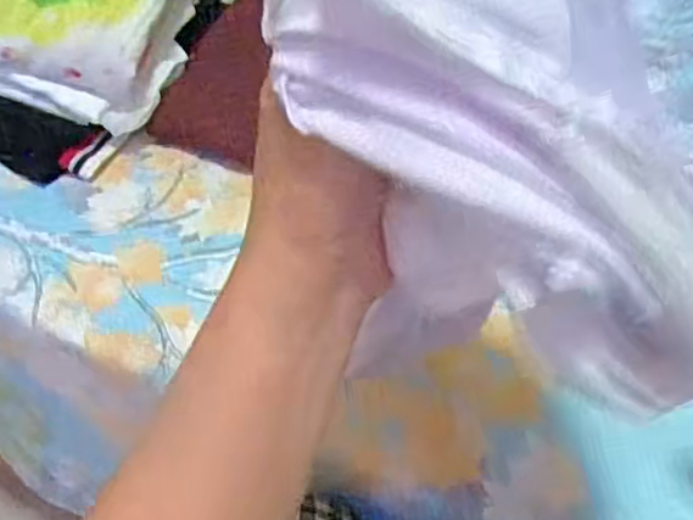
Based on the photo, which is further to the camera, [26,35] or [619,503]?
[26,35]

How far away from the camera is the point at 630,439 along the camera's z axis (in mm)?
472

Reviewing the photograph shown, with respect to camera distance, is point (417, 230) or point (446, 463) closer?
point (417, 230)

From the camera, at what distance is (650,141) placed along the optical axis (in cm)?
66.0

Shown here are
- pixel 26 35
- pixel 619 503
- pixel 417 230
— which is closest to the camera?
pixel 417 230

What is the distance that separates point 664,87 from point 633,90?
0.028m

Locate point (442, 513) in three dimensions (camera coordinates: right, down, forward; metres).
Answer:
(0.057, 0.152, 0.485)

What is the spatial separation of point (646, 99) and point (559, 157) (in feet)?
1.650

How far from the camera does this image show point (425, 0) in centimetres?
22.6

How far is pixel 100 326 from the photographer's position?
545 mm

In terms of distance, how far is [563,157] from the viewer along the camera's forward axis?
9.30 inches

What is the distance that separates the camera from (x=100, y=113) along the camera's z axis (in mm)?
609

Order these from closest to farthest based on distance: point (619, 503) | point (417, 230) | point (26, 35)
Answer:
1. point (417, 230)
2. point (619, 503)
3. point (26, 35)

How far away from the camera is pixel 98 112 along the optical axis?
1.994ft

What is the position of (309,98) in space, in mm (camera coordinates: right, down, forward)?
(-11, -48, 242)

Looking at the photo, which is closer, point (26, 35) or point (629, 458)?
point (629, 458)

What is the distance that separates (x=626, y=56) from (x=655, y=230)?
0.197 m

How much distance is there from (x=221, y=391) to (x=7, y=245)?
382 mm

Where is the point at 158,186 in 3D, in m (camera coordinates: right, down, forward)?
(-0.146, -0.056, 0.616)

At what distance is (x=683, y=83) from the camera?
0.710 m

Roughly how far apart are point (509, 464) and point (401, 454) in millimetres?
65

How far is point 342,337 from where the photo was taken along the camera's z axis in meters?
0.289

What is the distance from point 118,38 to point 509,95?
0.439 meters
